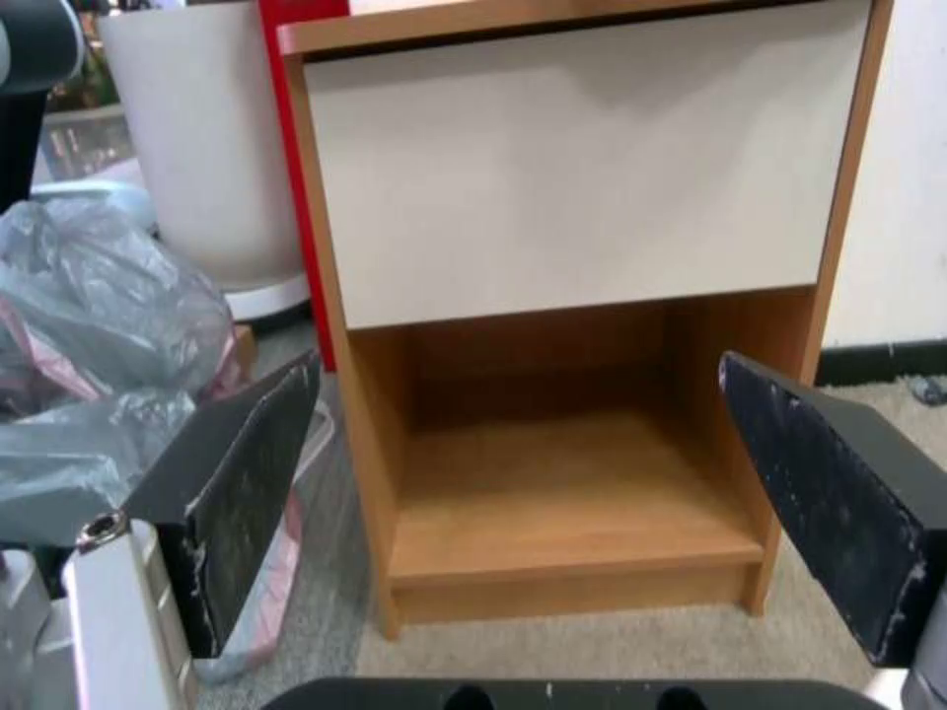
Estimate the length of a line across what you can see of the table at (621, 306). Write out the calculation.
Physical size ≈ 38.2 cm
Edges: (327, 325), (829, 294)
Size in the image = √((829 − 327)² + (325 − 294)²) = 503 px
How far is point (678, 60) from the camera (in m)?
0.299
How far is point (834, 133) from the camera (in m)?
0.316
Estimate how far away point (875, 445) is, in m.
0.081
